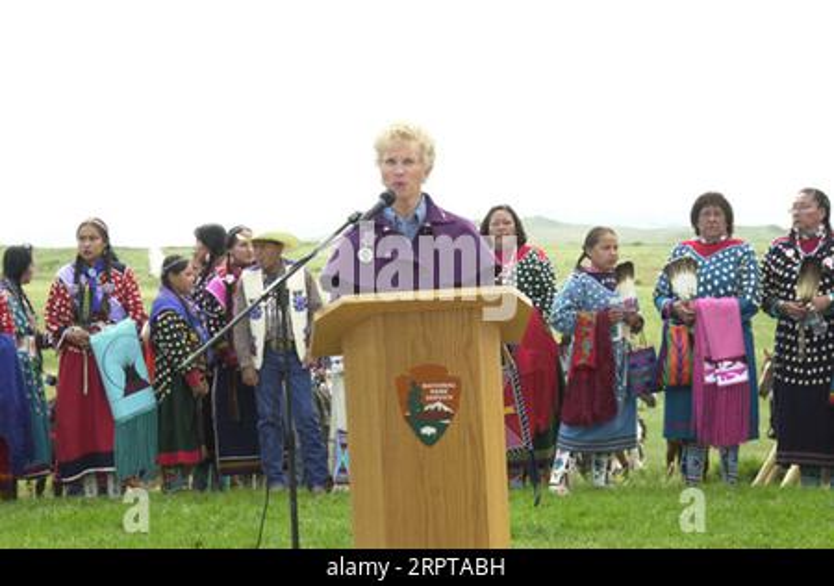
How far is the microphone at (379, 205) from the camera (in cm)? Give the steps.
Edge pixels: (390, 190), (363, 220)
Real span across the view: about 15.2 cm
Apparent span = sqrt((390 - 363)^2 + (220 - 190)^2) = 40 px
Focal length: about 1480 px
Distance = focal length * real span / apparent span = 1480 * 15.2 / 40 = 562.4 cm
